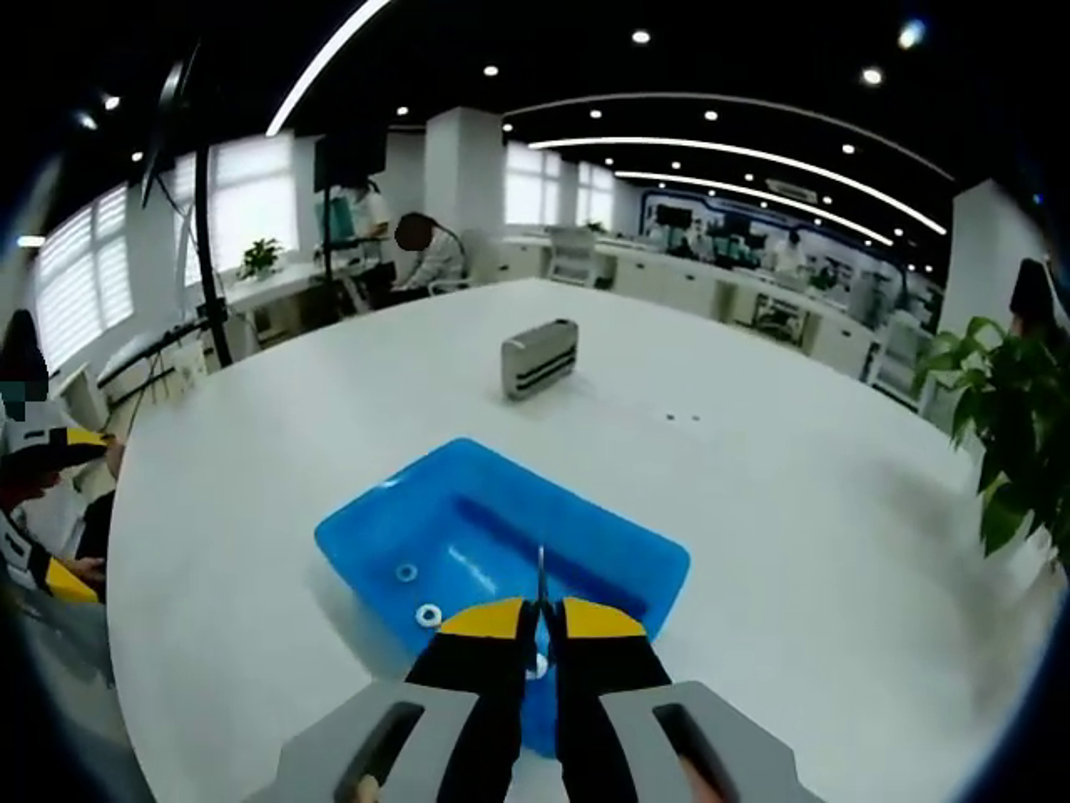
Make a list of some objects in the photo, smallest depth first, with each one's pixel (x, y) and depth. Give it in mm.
1. white ring: [428, 616]; 177 mm
2. blue plastic tray: [463, 524]; 238 mm
3. silver metal box: [532, 360]; 376 mm
4. green potted plant: [259, 260]; 1972 mm
5. white office chair: [572, 251]; 2671 mm
6. computer monitor: [734, 223]; 4070 mm
7. computer monitor: [679, 218]; 4328 mm

